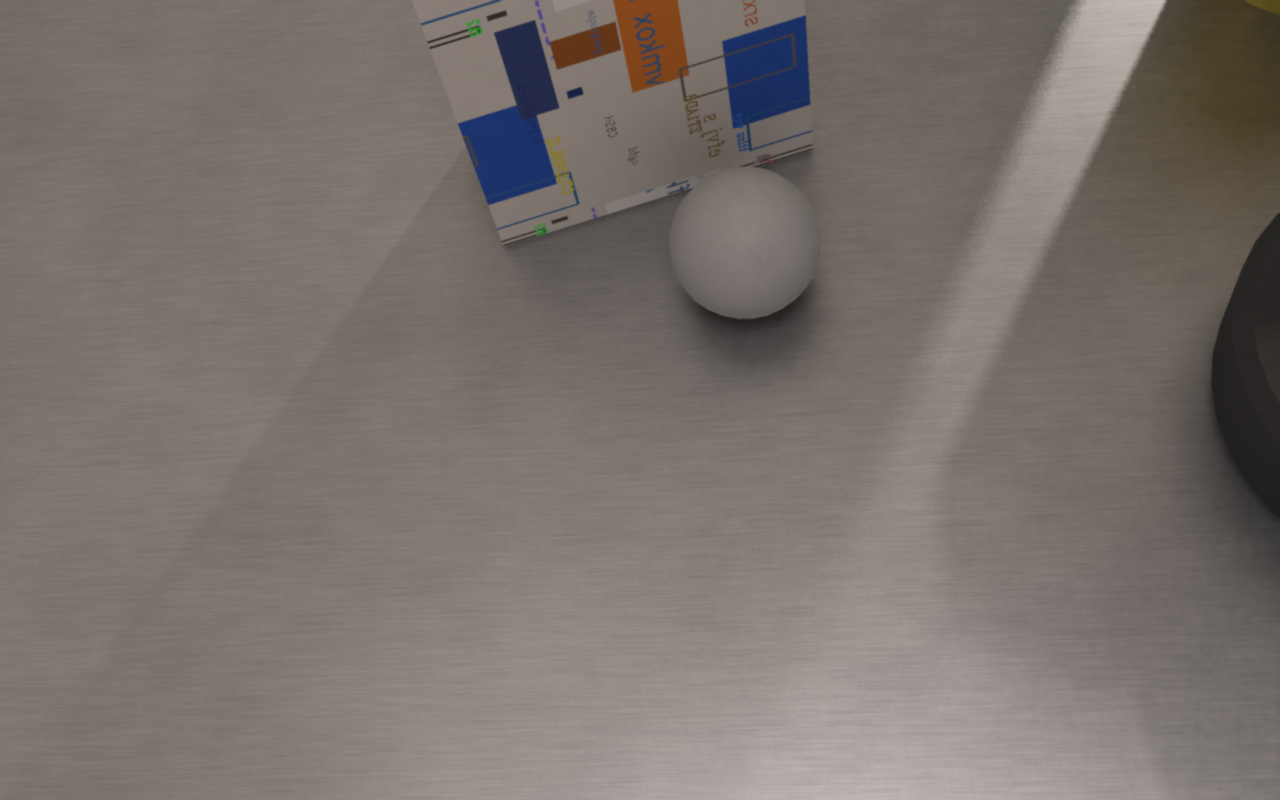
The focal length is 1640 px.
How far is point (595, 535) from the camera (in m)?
0.420
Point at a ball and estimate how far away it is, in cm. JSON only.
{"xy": [744, 242], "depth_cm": 41.0}
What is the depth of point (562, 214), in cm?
45.7
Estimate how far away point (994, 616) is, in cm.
39.7
